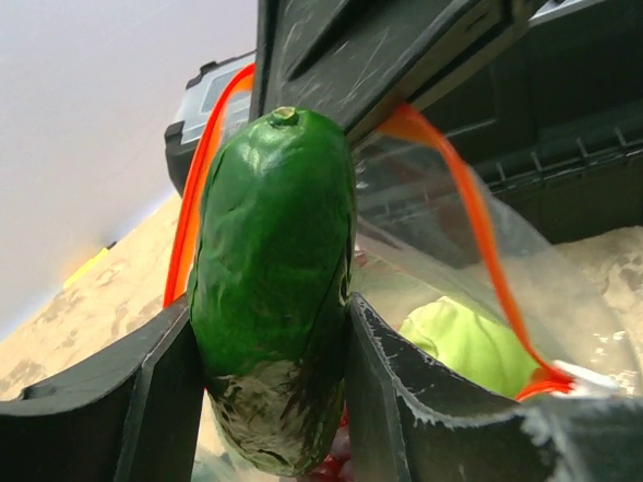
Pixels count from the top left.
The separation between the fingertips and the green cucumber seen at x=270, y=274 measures 54 millimeters.
